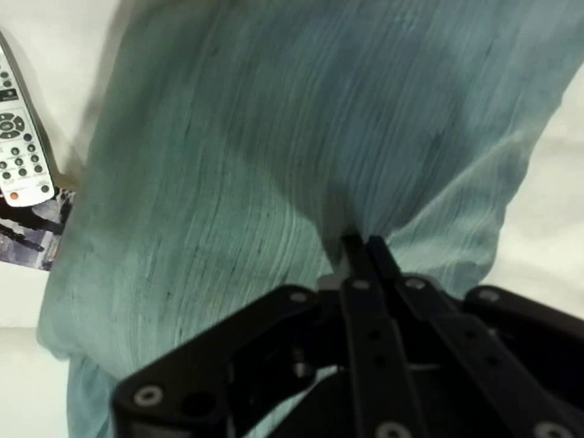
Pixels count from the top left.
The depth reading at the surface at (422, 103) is 7.1 in.
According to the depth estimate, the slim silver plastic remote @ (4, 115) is 16.1 in from the camera.
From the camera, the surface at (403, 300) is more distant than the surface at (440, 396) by 1.3 in.
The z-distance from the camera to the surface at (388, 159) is 7.1 in.
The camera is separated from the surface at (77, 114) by 17.9 in.
